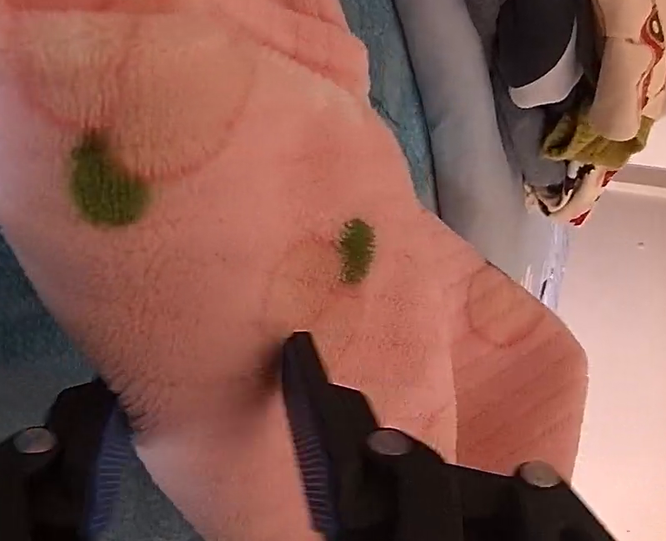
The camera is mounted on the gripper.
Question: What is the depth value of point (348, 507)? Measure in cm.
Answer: 7.3 cm

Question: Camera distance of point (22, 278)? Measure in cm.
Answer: 11.8 cm

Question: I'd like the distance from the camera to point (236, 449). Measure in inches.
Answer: 4.4 in

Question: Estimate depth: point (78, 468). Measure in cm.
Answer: 7.0 cm

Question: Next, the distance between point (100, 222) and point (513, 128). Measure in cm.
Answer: 35.4 cm

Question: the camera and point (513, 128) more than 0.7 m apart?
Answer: No

